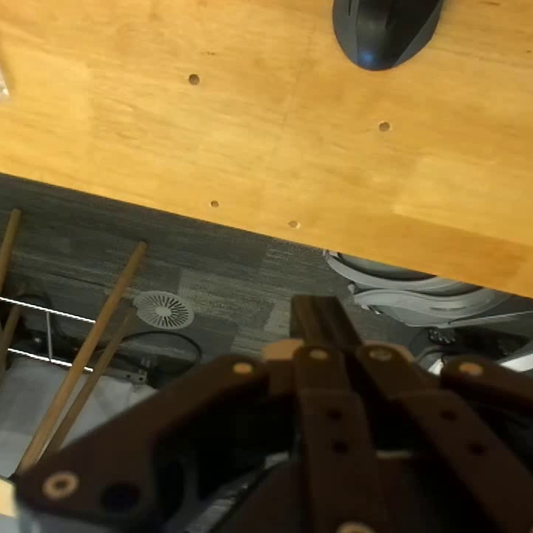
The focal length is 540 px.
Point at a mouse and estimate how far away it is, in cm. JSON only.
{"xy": [385, 28], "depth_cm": 34.0}
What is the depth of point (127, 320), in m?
2.023
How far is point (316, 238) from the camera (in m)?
0.544
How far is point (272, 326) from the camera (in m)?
1.909
